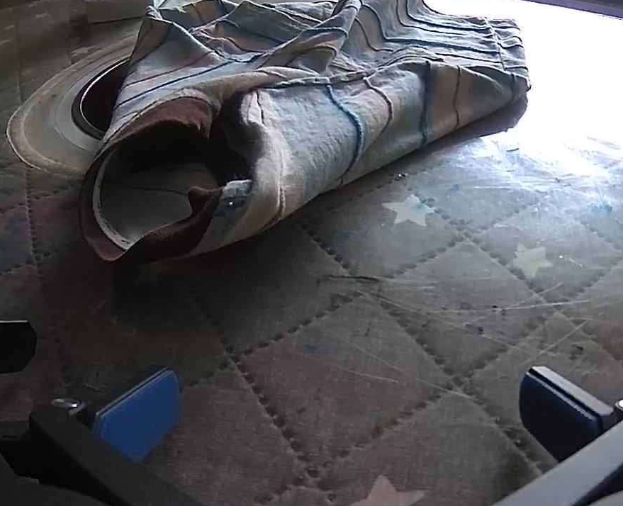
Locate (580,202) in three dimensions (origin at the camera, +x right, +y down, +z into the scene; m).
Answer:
(0.135, -0.025, 0.240)

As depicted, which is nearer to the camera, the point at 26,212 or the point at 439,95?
the point at 26,212

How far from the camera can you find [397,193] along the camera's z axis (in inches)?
9.75

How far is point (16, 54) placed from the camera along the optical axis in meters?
0.485

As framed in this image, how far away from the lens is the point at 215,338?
183 millimetres

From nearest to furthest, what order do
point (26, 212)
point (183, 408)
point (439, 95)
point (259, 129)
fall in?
point (183, 408) < point (259, 129) < point (26, 212) < point (439, 95)

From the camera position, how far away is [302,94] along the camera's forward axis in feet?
0.923

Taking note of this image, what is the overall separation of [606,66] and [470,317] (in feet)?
1.169

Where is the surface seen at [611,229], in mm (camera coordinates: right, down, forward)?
(143, -11, 223)

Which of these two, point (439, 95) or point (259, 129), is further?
point (439, 95)

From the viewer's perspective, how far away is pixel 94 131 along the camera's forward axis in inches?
12.73

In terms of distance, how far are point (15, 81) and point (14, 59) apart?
0.084m

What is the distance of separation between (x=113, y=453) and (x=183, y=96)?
0.645 ft

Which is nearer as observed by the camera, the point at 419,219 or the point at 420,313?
the point at 420,313

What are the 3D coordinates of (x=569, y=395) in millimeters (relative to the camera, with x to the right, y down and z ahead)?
(57, 32, 105)

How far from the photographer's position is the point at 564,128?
30.1cm

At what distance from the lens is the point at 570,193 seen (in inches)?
9.69

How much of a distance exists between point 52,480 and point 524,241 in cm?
20.3

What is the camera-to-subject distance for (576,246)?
21.3cm

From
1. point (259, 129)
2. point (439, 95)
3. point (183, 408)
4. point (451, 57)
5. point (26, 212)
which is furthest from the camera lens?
point (451, 57)

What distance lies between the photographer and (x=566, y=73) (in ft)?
1.251

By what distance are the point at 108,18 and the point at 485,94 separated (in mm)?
451

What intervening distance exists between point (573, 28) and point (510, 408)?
1.660 feet
